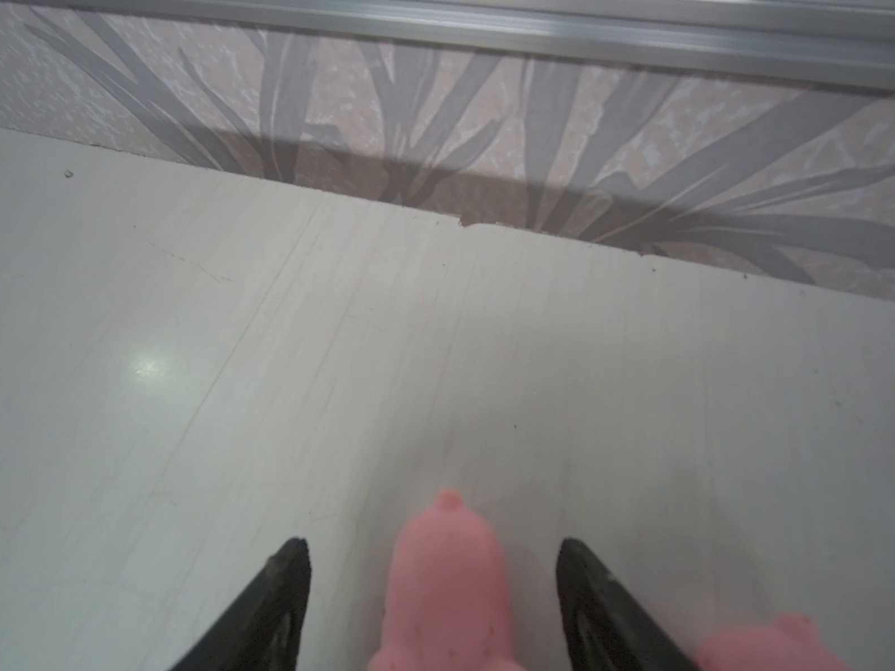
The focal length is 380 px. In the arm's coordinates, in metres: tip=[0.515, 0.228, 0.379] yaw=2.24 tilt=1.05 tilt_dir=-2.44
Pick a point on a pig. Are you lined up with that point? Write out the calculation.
Pig: pixel (446, 583)
Where the gripper would land if lowered straight down: (423, 556)
Error right in the image ~ 0.006 m
Error up in the image ~ -0.006 m
Image right, in the arm's axes = (cos(yaw), sin(yaw)) = (cos(2.24), sin(2.24)) = (-0.620, 0.784)
Image up, in the arm's axes = (-sin(yaw), cos(yaw)) = (-0.784, -0.620)
Move = error right * image right + error up * image up = 0.006 * (-0.620, 0.784) + (-0.006) * (-0.784, -0.620) = (0.001, 0.008) m
New position = tip + move = (0.515, 0.228) + (0.001, 0.008) = (0.516, 0.236) m
Distance to move = sqrt(0.001**2 + 0.008**2) = 0.008 m
Lined up (within 0.02 m)? 0.008 < 0.02, so yes
